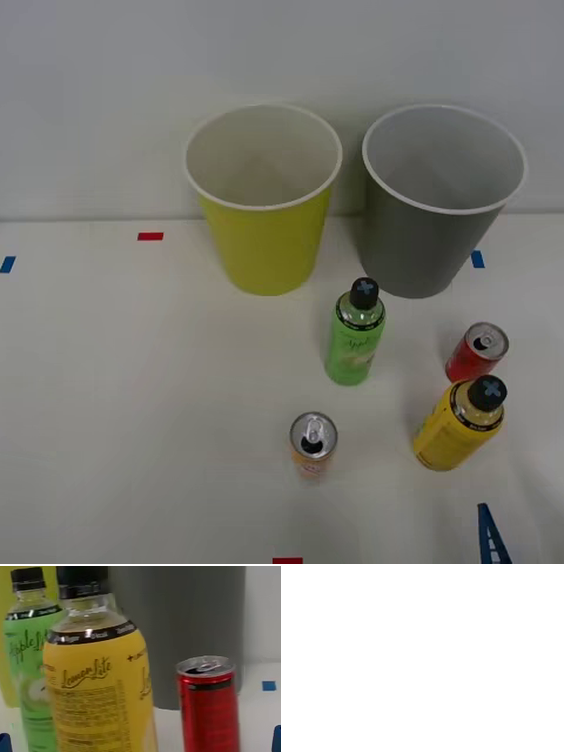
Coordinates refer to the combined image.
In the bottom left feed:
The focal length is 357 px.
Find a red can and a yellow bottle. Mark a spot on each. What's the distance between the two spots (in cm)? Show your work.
Red can: pixel (209, 717), depth ≈ 30.2 cm
Yellow bottle: pixel (106, 727), depth ≈ 19.8 cm
Difference across the image ≈ 7.9 cm
Depth difference = 30.2 − 19.8 = 10.4 cm
Total distance = √(difference across the image² + depth difference²) = √(7.9² + 10.4²) = 13.1 cm
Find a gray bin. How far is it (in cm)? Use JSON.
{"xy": [188, 601], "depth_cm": 42.9}
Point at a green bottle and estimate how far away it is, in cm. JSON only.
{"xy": [33, 667], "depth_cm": 33.5}
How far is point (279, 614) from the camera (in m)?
0.594
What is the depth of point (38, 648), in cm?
33.3
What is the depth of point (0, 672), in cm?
53.4
